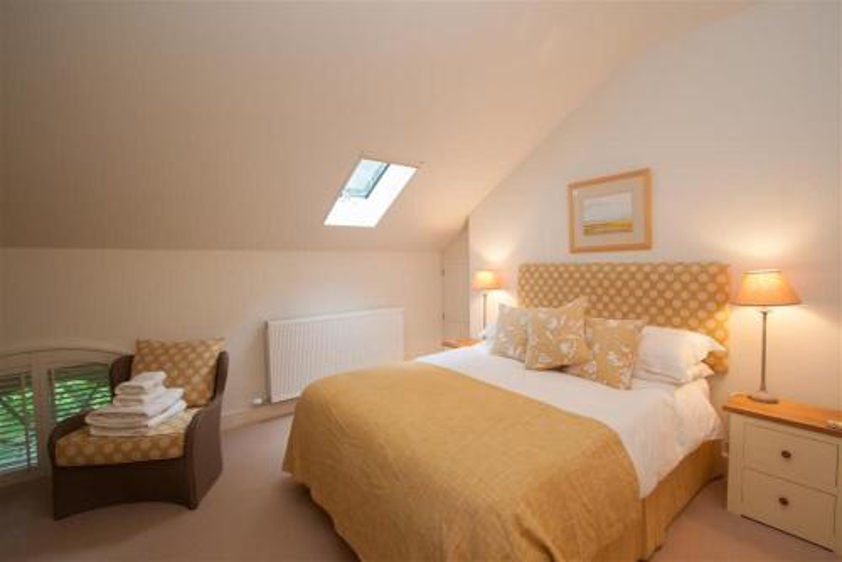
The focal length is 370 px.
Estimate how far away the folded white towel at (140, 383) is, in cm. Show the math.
Edges: (116, 386), (165, 381)
Actual size ≈ 30.2 cm
Apparent size = √((165 − 116)² + (386 − 381)²) = 49 px
Distance = focal length × actual size / apparent size = 370 × 30.2 / 49 = 228.0 cm
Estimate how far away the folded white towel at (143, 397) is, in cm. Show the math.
Edges: (113, 397), (164, 393)
Actual size ≈ 30.3 cm
Apparent size = √((164 − 113)² + (397 − 393)²) = 51 px
Distance = focal length × actual size / apparent size = 370 × 30.3 / 51 = 219.8 cm
